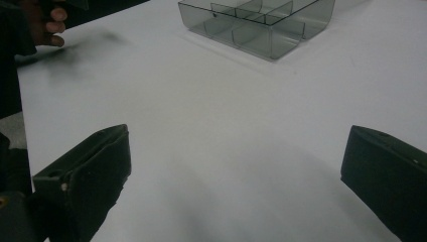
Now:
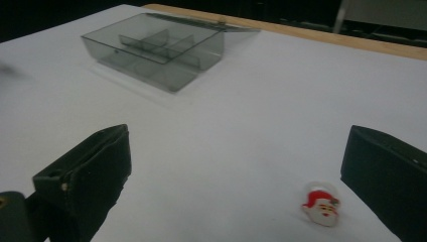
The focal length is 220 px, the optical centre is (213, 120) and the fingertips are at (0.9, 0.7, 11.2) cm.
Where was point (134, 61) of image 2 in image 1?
[231, 26]
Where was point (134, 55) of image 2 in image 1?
[235, 18]
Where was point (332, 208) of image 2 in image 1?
out of view
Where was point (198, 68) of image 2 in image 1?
[301, 35]
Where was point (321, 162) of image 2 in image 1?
out of view
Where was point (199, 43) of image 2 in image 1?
[300, 10]
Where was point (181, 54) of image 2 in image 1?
[282, 20]
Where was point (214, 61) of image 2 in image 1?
[318, 29]
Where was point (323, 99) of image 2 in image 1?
out of view
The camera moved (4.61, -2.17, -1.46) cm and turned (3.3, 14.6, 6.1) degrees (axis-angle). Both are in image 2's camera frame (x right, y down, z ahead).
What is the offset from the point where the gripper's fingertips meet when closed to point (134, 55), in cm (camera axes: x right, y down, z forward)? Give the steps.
Same point in image 1: (235, 18)
Lens distortion: small
Corrected for the turn = (235, 18) rotated by (-3.3, -14.6, -6.1) degrees = (169, 33)
Shift in x = 169 - 134 = 35 px
Pixels from centre = 169 - 213 = -44 px
Depth = (focal length * move right - pixels from centre * move ahead) / shift = (220 * 4.61 - (-44) * (-1.46)) / 35 = (1014.2 - 64.24) / 35 = 949.96 / 35 = 27.1 cm
Right of the camera = (x - centre x) * depth / focal length = (134 - 213) * 27.1 / 220 = -9.7 cm
Down from the camera = (y - centre y) * depth / focal length = (55 - 120) * 27.1 / 220 = -8.0 cm
Offset = (right, down, depth) - fingertips = (-9.7, -8.0, 27.1) - (0.9, 0.7, 11.2) = (-10.6, -8.7, 15.9) cm
Would the fingertips close on that exact spot? no
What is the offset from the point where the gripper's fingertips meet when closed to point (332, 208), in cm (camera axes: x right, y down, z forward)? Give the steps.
Same point in image 1: out of view, so can't triangulate
Depth by eye ~ 14.5 cm
Right of the camera ~ 8.0 cm
Down from the camera ~ 5.8 cm
Offset = (right, down, depth) - fingertips = (8.0, 5.8, 14.5) - (0.9, 0.7, 11.2) = (7.1, 5.1, 3.3) cm
Would the fingertips close on that exact spot? no
